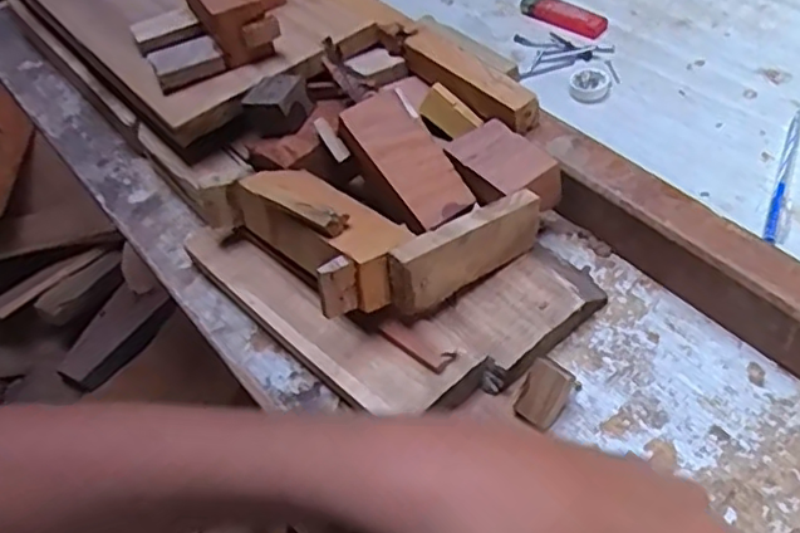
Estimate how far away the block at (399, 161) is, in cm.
43.8
